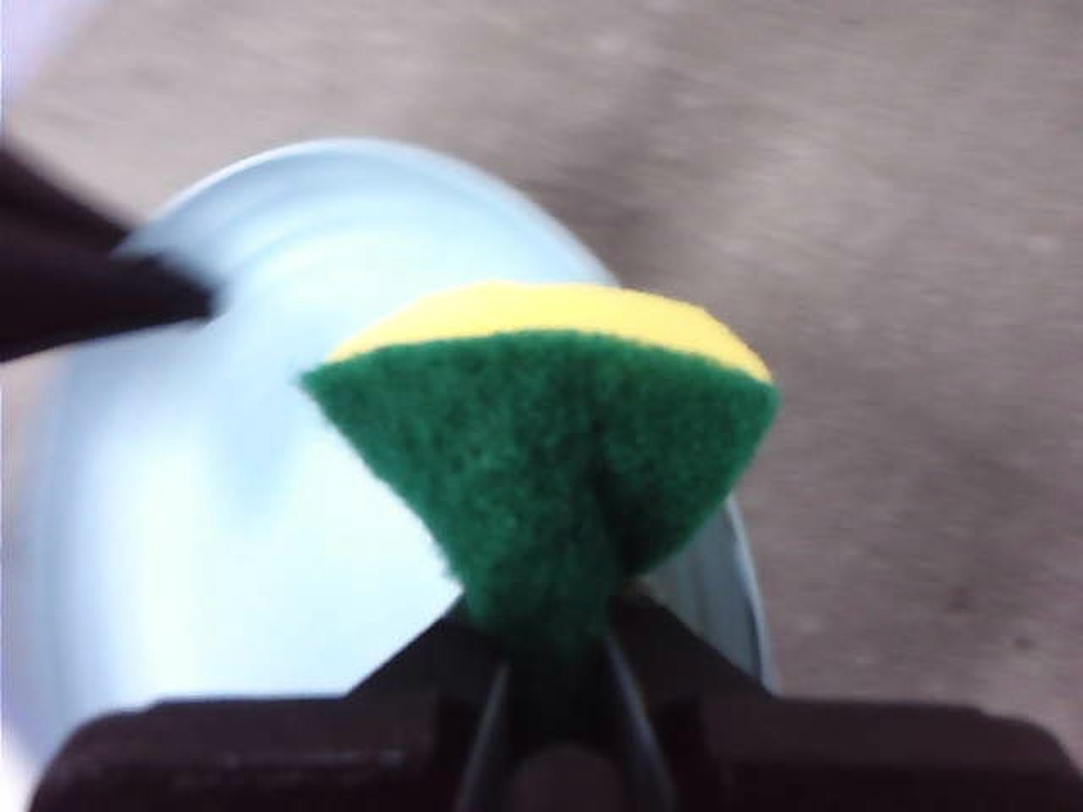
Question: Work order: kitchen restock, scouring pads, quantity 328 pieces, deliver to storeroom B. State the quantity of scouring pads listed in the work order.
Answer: The work order lists 328 pieces.

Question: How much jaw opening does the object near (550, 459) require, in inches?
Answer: It measures about 2 in.

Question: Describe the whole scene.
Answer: A dark gripper pinches a green and yellow sponge above a pale blue round dish. The dish rests on a grayish-brown surface that looks blurred, and another dark, pointed object reaches in from the left.

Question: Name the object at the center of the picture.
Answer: A green and yellow sponge

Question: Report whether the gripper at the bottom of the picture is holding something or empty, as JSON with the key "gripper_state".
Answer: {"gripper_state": "holding something"}

